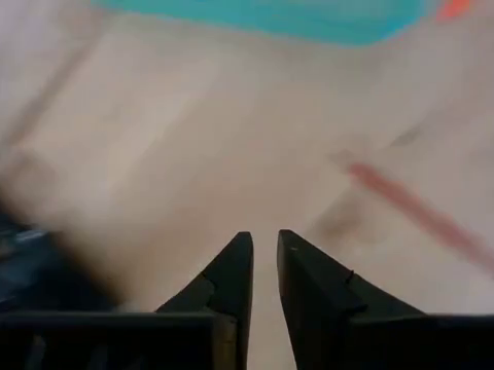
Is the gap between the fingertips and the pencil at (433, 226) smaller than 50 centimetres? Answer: yes
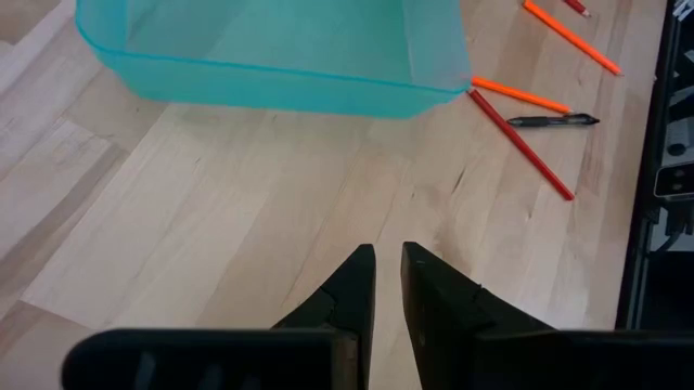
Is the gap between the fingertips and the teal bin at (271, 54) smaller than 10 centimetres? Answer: no
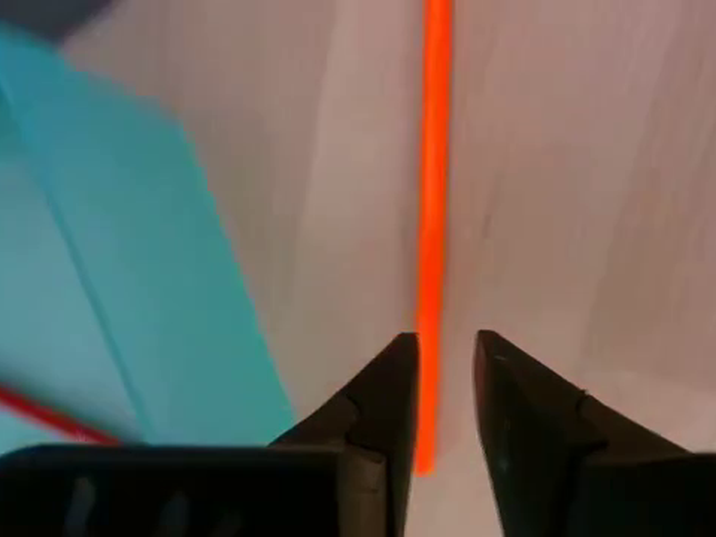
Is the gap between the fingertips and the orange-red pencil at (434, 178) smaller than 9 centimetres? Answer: yes
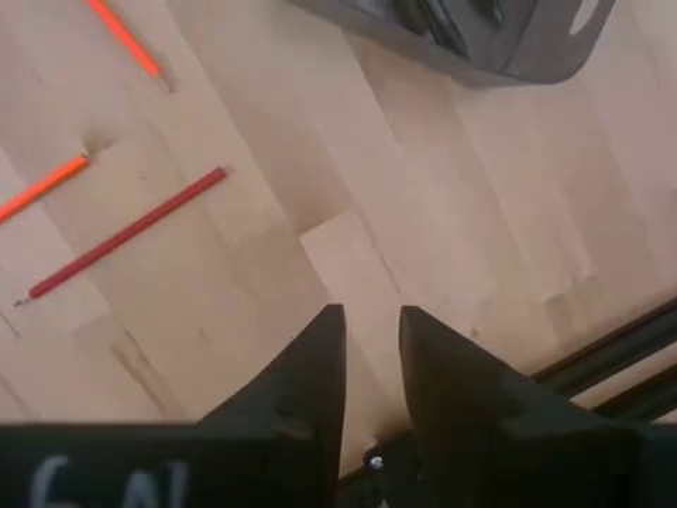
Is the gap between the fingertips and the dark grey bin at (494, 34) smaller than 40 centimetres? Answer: yes
